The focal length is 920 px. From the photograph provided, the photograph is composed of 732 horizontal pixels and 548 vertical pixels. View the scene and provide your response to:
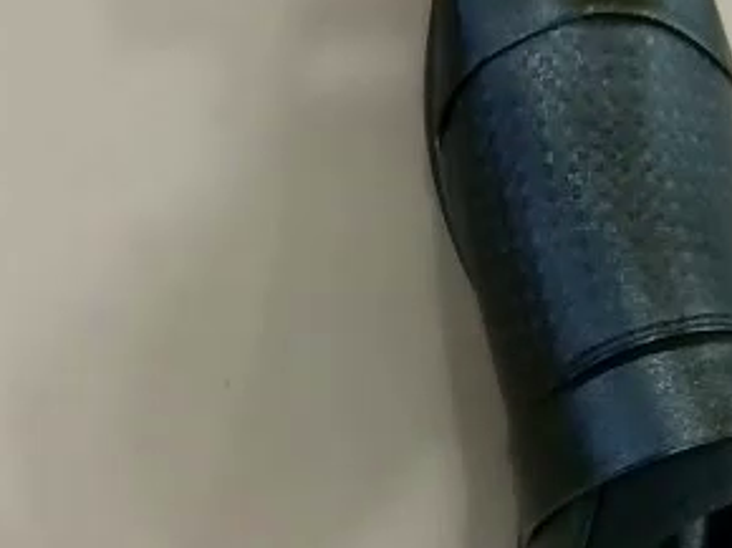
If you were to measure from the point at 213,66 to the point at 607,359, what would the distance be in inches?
4.87

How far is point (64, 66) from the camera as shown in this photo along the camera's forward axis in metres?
0.23

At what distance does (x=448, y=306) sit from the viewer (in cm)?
25.7

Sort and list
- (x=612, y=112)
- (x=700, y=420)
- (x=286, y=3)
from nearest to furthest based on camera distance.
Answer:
(x=700, y=420) < (x=612, y=112) < (x=286, y=3)

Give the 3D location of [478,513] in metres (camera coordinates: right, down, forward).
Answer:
(0.035, 0.073, 0.272)

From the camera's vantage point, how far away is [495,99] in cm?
20.9

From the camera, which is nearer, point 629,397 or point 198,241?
point 629,397

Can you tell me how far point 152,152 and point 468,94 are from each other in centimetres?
8.3

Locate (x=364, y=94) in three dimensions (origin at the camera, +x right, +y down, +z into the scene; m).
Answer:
(0.000, -0.048, 0.242)

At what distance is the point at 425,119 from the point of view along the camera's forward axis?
0.804 feet

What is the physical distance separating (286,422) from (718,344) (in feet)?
0.41

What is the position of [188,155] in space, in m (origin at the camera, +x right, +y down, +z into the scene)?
(-0.046, -0.032, 0.237)

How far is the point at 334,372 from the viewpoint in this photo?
25.6cm

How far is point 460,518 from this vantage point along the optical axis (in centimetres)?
27.1

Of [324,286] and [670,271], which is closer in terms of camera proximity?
[670,271]

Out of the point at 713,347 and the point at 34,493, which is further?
the point at 34,493

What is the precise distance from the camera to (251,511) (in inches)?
10.22

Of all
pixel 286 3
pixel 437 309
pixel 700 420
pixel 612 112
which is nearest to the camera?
pixel 700 420

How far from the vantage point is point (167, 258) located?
9.51 inches

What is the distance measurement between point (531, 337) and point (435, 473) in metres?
0.08

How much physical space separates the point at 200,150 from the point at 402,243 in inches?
2.36

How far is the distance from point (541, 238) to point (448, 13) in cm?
6.1

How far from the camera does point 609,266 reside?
0.637ft
